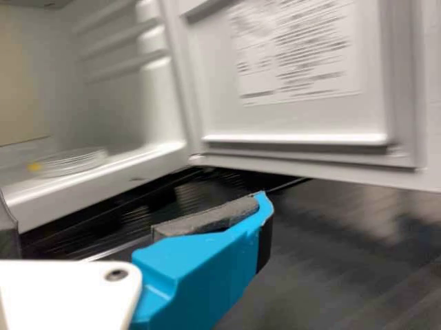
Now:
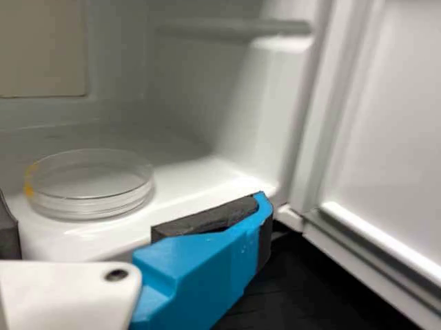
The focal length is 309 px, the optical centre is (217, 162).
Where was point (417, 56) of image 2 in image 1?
[208, 46]
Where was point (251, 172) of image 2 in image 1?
[168, 141]
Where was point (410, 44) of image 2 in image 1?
[204, 42]
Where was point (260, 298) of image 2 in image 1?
[186, 203]
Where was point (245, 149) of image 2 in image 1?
[161, 129]
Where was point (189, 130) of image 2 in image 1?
[128, 135]
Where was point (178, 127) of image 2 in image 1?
[121, 137]
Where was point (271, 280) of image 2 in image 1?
[193, 196]
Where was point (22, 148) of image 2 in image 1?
[16, 169]
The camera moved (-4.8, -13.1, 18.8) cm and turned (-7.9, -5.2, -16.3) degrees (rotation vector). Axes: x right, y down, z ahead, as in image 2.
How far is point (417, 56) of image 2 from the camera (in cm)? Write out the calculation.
Match in image 1: (208, 46)
Lens distortion: small
Without the rotation = (208, 46) rotated by (7.9, 5.2, 16.3) degrees = (278, 0)
Parallax in x = 278 - 417 = -139 px
Pixels from centre = 278 - 217 = 61 px
Depth = (focal length * move right - pixels from centre * move ahead) / parallax = (309 * (-4.8) - 61 * 18.8) / (-139) = (-1483.2 - 1146.8) / (-139) = -2630 / (-139) = 18.9 cm
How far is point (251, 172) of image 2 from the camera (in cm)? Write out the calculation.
Match in image 1: (168, 141)
Lens distortion: small
Without the rotation = (168, 141) rotated by (7.9, 5.2, 16.3) degrees = (209, 89)
Parallax in y = 89 - 172 = -83 px
Pixels from centre = 89 - 162 = -73 px
Depth = (focal length * move down - pixels from centre * move ahead) / parallax = (309 * (-13.1) - (-73) * 18.8) / (-83) = (-4047.9 - (-1372.4)) / (-83) = -2675.5 / (-83) = 32.2 cm
